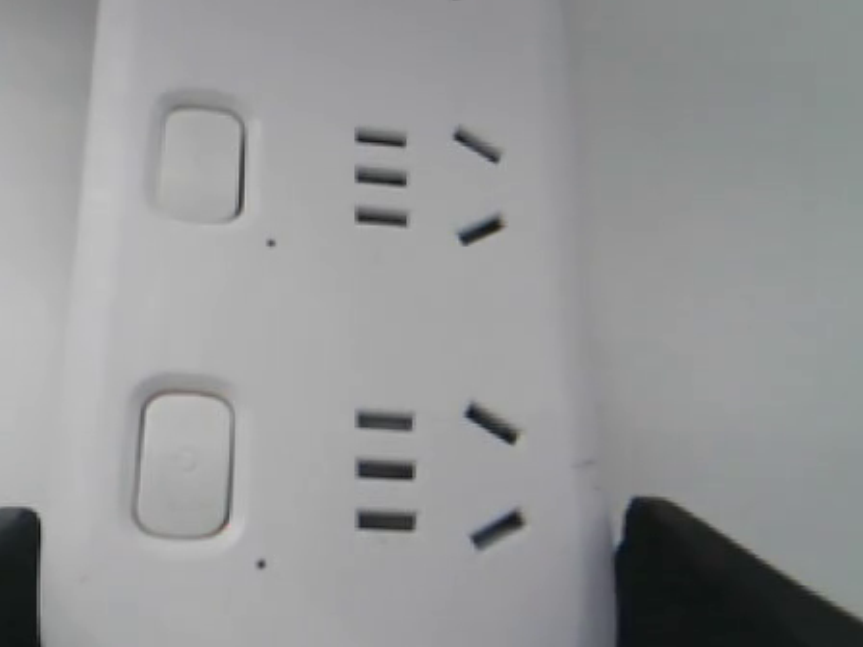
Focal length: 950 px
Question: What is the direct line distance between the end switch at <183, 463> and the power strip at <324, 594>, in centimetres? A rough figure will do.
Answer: 2 centimetres

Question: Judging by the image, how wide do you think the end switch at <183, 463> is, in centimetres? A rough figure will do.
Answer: 1 centimetre

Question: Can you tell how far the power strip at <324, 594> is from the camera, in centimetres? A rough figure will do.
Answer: 11 centimetres

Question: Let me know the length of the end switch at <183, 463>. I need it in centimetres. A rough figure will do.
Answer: 2 centimetres

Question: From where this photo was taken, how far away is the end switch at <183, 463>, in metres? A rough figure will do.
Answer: 0.12 metres

